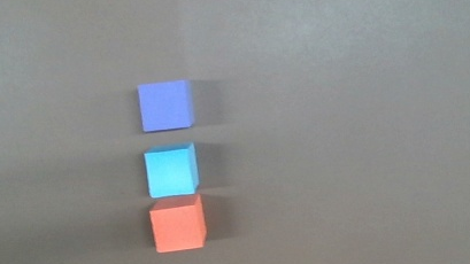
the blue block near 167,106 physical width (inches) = 2.6
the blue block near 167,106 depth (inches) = 22.3
